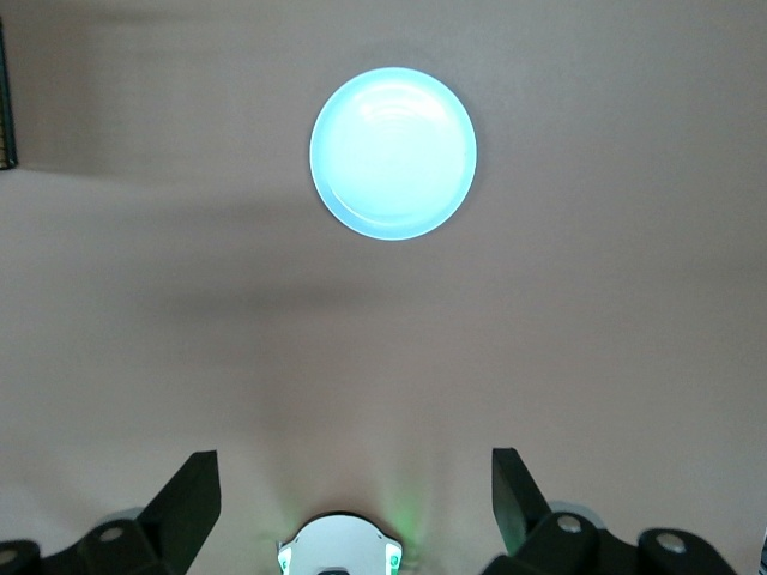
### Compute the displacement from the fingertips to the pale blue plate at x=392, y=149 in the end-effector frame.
You'd move 2.1 centimetres right, 17.5 centimetres up and 38.0 centimetres forward.

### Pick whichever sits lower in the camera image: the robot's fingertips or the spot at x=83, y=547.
In the camera image, the spot at x=83, y=547 appears lower than the robot's fingertips.

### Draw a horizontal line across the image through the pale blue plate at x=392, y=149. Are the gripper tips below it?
Yes.

